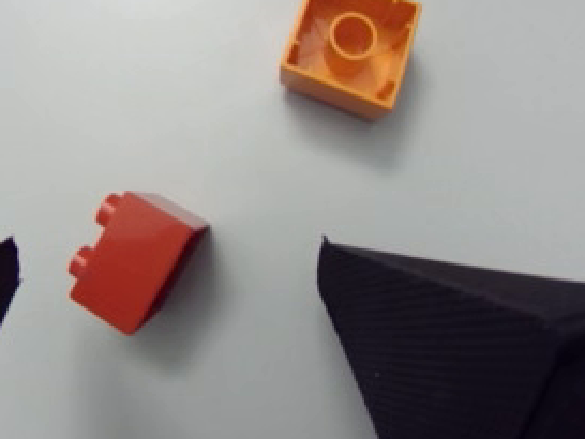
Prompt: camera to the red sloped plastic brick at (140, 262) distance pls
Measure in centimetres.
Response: 11.1 centimetres

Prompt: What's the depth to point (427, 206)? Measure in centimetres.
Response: 14.6 centimetres

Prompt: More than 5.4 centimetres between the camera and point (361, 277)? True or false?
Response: true

